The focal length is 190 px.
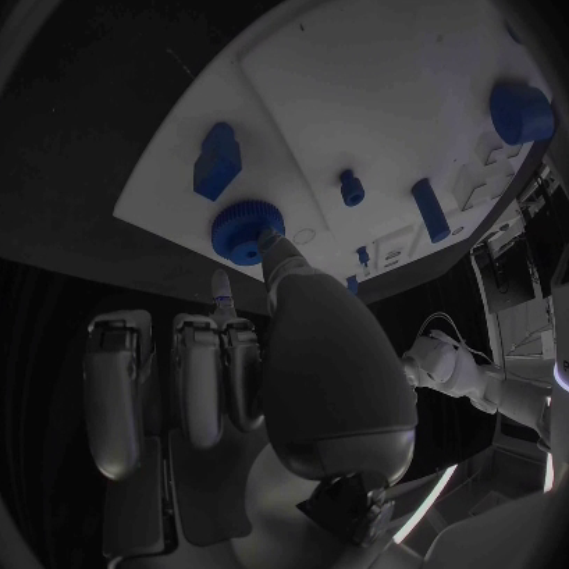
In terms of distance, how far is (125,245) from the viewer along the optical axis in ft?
0.425

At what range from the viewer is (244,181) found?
4.42 inches

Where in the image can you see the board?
(354,91)

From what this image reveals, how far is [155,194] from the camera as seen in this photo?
0.097 m

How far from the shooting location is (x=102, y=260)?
0.130 m

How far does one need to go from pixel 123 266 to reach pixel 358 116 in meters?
0.225

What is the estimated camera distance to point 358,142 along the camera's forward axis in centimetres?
8.8

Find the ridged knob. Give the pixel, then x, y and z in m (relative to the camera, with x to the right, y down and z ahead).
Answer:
(248,227), at (-0.026, -0.033, 0.131)

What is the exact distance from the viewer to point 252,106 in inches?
2.91

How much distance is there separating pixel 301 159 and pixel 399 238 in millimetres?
190

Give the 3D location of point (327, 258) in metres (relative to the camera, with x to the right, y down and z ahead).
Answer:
(0.056, -0.028, 0.241)

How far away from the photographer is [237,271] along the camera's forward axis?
9.03 inches

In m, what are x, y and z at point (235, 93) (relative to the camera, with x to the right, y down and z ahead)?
(-0.020, -0.070, 0.067)

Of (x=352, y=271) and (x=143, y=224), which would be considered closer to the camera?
(x=143, y=224)

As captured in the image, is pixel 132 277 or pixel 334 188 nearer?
pixel 334 188

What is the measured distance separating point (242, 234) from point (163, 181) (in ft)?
0.203

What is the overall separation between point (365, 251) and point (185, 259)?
0.217 metres

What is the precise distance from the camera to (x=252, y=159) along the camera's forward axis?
10.0cm

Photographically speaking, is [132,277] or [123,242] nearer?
[123,242]
